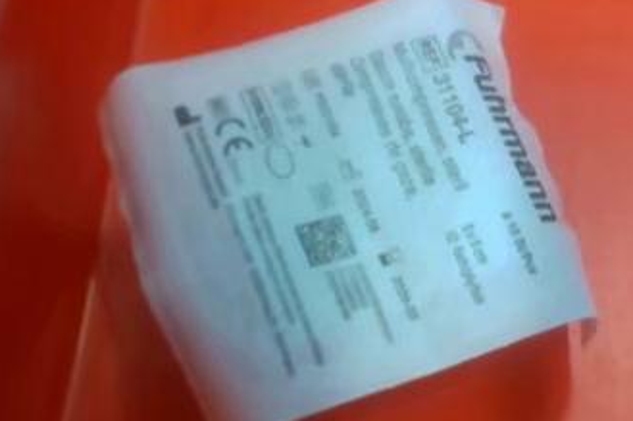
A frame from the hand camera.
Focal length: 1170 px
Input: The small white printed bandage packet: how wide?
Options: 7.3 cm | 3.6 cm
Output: 7.3 cm
